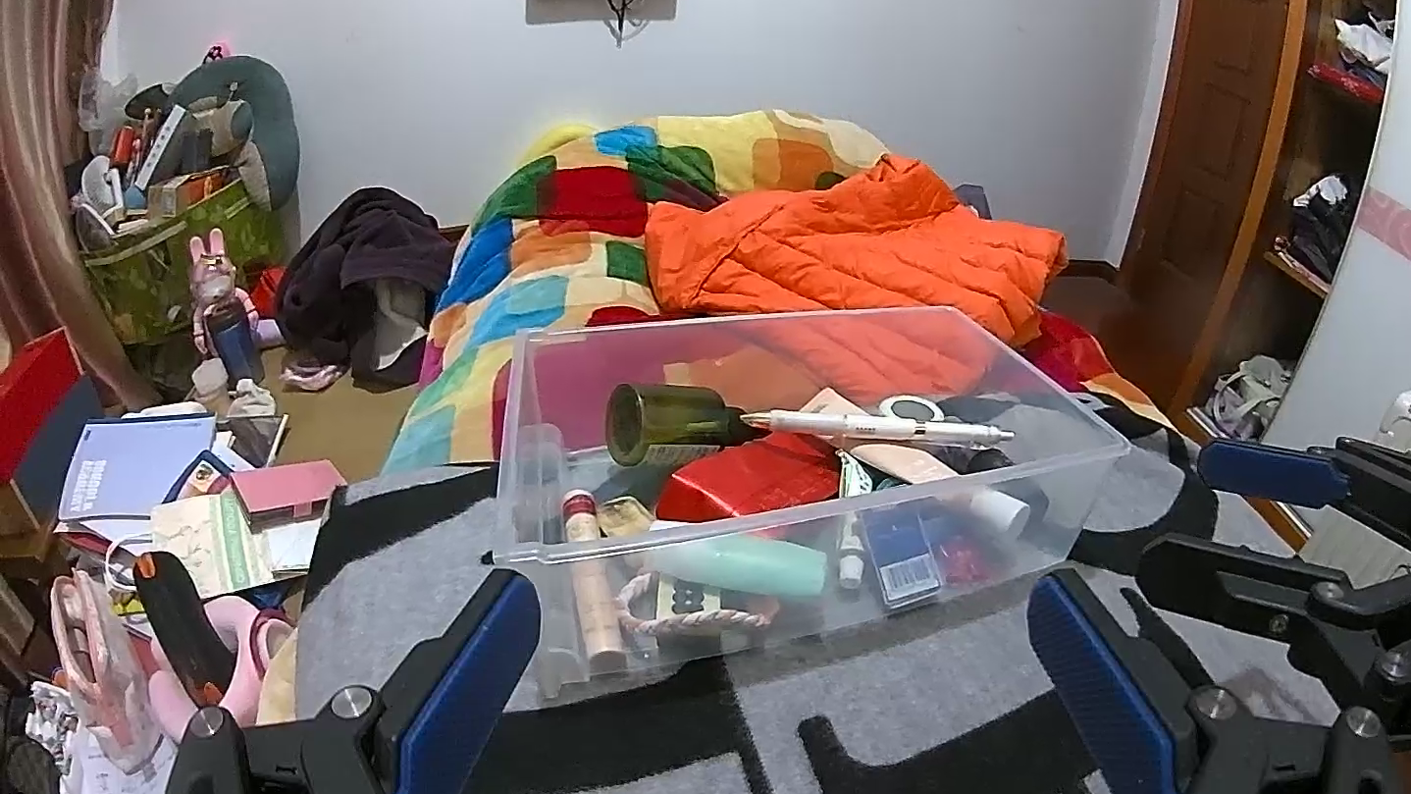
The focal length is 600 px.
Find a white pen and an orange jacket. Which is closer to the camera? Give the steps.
White pen: at (814, 424), depth ≈ 30.9 cm
Orange jacket: at (885, 238), depth ≈ 68.1 cm
Depths: 30.9 < 68.1
Closer to the camera: white pen
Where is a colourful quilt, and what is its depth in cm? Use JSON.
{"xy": [552, 247], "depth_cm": 73.1}
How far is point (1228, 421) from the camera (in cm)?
130.3
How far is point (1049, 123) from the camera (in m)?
1.907
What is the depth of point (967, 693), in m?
0.210
